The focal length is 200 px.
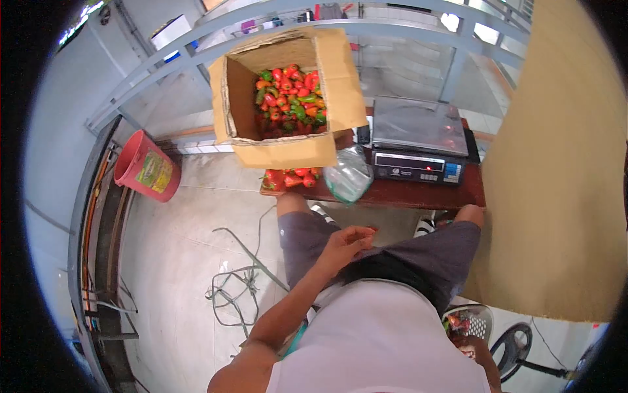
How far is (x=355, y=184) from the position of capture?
0.65 m

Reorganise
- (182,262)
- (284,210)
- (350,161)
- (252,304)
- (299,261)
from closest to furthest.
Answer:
(299,261) < (284,210) < (350,161) < (252,304) < (182,262)

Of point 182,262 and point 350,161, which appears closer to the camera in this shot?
point 350,161

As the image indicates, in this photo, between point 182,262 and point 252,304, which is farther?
point 182,262

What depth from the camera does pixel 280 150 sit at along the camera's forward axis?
0.51m

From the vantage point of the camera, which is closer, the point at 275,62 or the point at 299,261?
the point at 299,261

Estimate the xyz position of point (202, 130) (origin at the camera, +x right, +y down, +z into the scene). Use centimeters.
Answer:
(-109.0, -46.0, 138.6)

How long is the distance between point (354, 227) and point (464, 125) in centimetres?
76.6

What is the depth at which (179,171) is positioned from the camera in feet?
4.62

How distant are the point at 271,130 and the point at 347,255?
520 millimetres

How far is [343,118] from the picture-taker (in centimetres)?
47.8

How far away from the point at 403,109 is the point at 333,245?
552 millimetres

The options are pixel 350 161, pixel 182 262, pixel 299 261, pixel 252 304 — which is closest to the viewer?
pixel 299 261

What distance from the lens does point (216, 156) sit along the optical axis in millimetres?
1406

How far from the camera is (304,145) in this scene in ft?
1.64

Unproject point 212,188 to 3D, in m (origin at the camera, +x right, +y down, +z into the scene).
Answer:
(-0.897, 0.018, 1.313)

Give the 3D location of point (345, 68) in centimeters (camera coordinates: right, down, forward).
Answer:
(3.2, -29.6, 44.9)

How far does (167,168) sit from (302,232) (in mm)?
1448

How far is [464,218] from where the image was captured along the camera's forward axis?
0.51 m

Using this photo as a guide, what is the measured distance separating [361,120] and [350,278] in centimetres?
40.5

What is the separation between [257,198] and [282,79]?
29.95 inches

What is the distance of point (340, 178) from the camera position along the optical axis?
64.6 cm

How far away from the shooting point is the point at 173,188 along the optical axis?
4.462 feet
